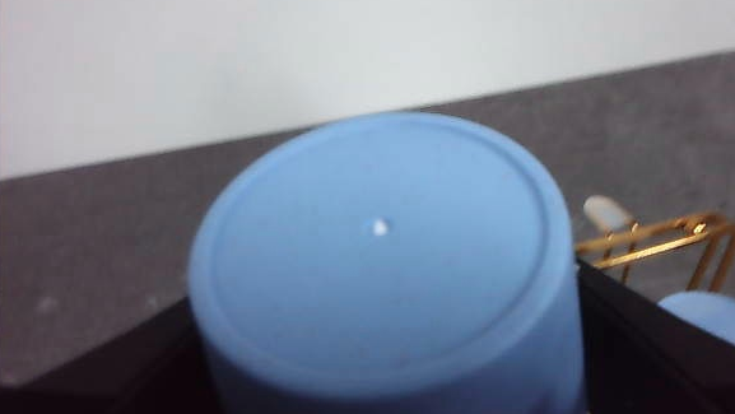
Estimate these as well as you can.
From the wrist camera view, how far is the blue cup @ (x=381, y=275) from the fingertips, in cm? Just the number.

5.2

